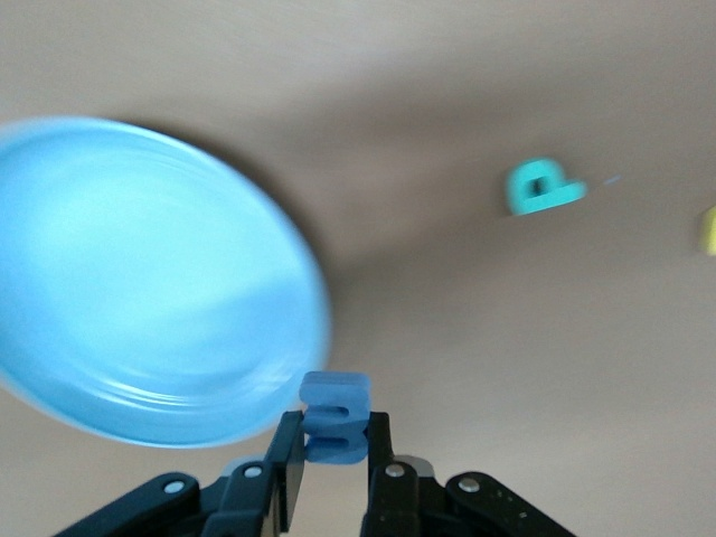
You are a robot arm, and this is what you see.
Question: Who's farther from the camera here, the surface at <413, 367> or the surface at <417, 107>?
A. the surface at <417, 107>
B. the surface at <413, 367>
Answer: B

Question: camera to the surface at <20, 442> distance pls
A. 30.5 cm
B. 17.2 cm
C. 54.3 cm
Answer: A

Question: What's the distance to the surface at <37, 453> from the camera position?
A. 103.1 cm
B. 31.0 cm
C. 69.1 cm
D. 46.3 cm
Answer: B

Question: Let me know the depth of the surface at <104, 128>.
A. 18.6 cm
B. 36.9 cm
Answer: A

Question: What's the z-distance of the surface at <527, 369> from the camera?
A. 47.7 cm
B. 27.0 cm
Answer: B

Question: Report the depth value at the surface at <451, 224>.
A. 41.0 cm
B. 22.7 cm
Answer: B

